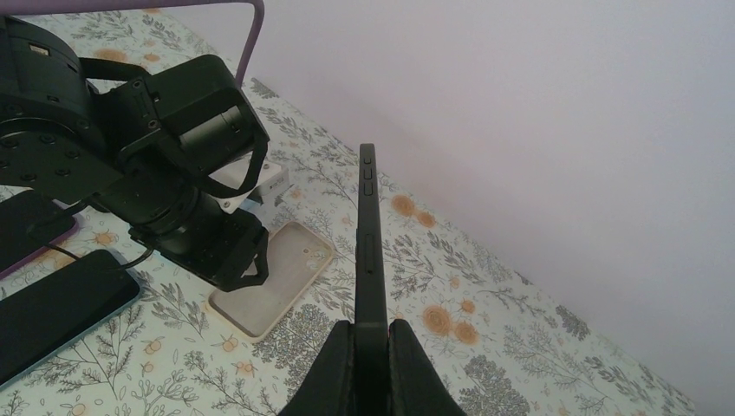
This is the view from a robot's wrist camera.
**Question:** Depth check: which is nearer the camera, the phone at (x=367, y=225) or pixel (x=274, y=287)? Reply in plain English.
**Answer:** Between the phone at (x=367, y=225) and pixel (x=274, y=287), the one that comes first in depth is the phone at (x=367, y=225).

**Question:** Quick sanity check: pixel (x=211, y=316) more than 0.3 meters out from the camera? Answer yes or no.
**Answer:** yes

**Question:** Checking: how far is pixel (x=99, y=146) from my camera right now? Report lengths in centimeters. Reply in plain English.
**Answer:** The distance between the lens and pixel (x=99, y=146) is 19.7 centimeters.

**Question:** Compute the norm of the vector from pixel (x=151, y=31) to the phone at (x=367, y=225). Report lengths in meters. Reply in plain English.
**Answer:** A straight line from pixel (x=151, y=31) to the phone at (x=367, y=225) would be 0.688 meters long.

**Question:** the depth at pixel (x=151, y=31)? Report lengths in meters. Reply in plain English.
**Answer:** The distance from the camera to pixel (x=151, y=31) is 0.618 meters.

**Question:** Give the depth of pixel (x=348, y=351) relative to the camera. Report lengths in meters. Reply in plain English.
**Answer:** The camera sees pixel (x=348, y=351) at a depth of 0.075 meters.

